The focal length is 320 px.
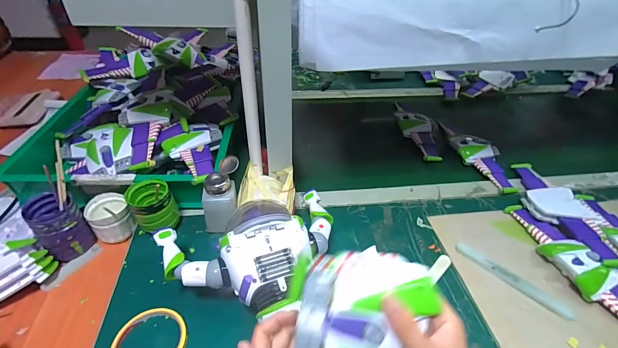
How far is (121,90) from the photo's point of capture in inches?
25.51

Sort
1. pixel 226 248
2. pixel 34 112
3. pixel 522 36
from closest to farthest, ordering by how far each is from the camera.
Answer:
pixel 226 248 < pixel 522 36 < pixel 34 112

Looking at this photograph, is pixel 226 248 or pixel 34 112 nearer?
pixel 226 248

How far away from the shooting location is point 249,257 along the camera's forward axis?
15.94 inches

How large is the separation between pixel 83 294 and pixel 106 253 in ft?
0.235

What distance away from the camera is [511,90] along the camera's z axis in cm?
100.1

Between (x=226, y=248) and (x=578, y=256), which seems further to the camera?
(x=578, y=256)

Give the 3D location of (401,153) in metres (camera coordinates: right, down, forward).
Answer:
(0.237, -0.054, 0.810)

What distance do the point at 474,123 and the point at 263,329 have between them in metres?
0.925

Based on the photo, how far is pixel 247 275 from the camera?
391 mm

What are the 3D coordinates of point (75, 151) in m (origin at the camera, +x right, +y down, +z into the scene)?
(-0.470, -0.046, 0.635)

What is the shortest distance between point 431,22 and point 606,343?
0.493 metres

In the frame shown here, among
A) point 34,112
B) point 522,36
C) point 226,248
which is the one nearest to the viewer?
point 226,248

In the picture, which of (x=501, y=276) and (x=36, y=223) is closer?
(x=36, y=223)

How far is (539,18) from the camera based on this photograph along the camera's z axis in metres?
0.445

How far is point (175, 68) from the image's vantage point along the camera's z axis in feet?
2.492

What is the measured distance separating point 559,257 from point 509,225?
0.095m

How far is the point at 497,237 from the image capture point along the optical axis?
57.0 centimetres

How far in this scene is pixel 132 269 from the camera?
0.482 meters

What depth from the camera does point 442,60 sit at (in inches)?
17.88

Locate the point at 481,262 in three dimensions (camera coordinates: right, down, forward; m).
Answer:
(0.280, 0.143, 0.512)

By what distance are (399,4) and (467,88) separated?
0.668 m

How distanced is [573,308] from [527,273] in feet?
0.231
